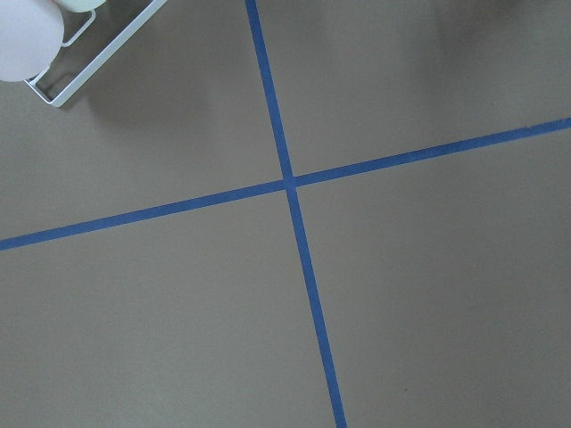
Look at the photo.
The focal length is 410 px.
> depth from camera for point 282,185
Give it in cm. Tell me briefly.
Approximately 39.9 centimeters.
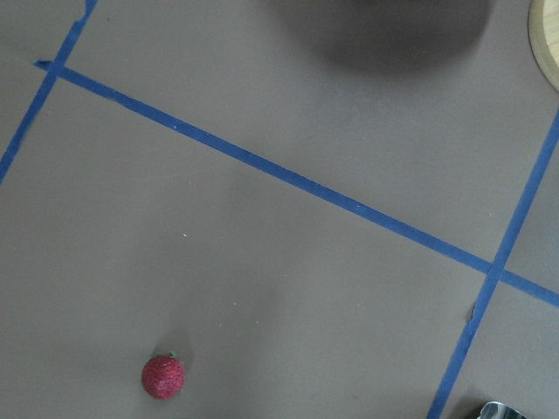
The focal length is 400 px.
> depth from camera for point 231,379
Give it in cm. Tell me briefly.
Approximately 31.8 centimeters.
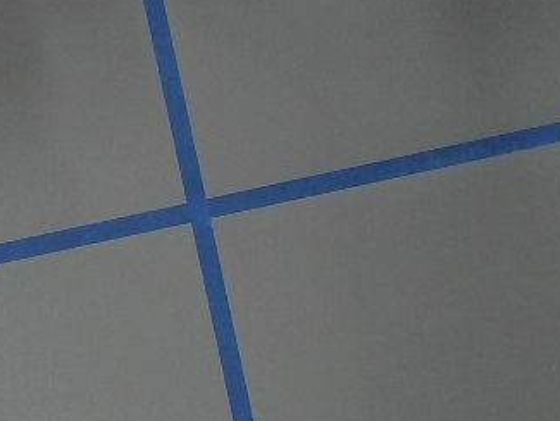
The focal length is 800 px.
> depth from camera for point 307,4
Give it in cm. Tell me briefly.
Approximately 41.0 centimeters.
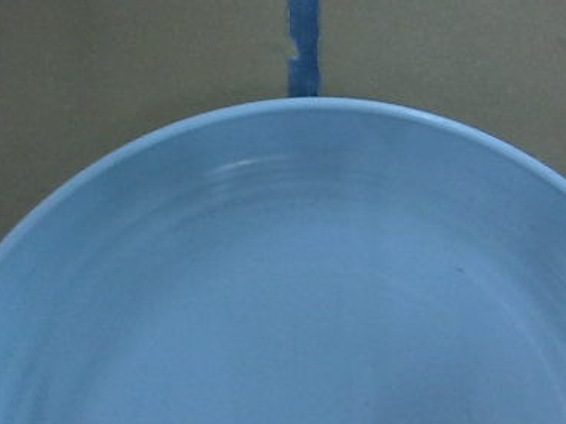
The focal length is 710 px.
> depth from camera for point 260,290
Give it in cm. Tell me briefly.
Approximately 19.6 centimeters.
